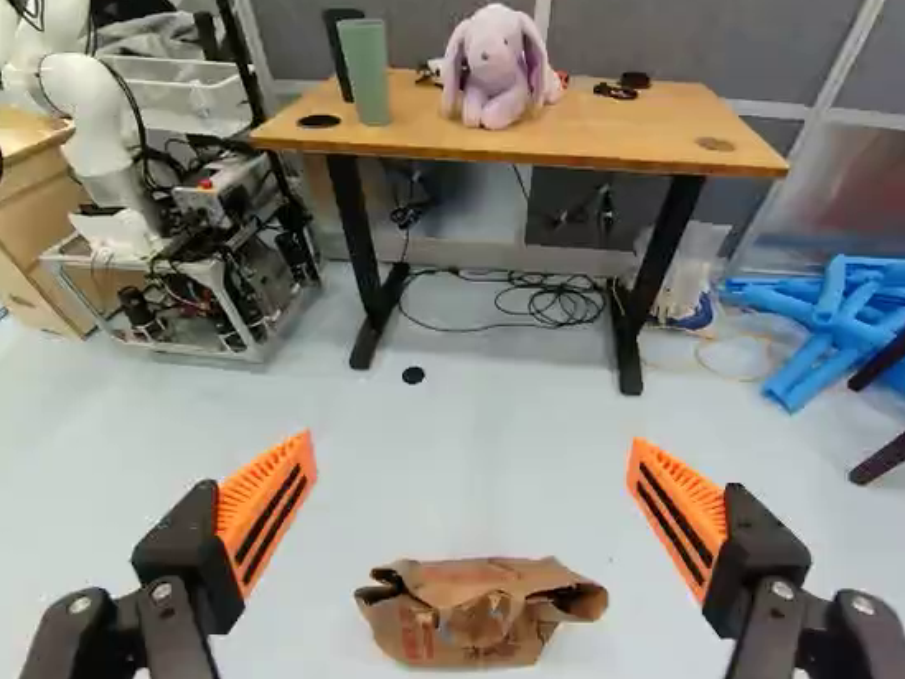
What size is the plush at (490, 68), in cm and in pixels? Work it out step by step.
True span ≈ 23.5 cm
Edges: (442, 93), (545, 42)
Apparent span = √((545 - 442)² + (93 - 42)²) = 115 px
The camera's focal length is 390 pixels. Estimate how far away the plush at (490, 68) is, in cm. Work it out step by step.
Distance = focal length × true span / apparent span = 390 × 23.5 / 115 = 79.7 cm
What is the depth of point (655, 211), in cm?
143.2
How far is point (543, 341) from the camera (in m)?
1.397
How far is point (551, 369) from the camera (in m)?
1.310
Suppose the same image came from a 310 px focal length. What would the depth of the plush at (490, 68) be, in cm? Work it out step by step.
Distance = focal length × true span / apparent span = 310 × 23.5 / 115 = 63.3 cm
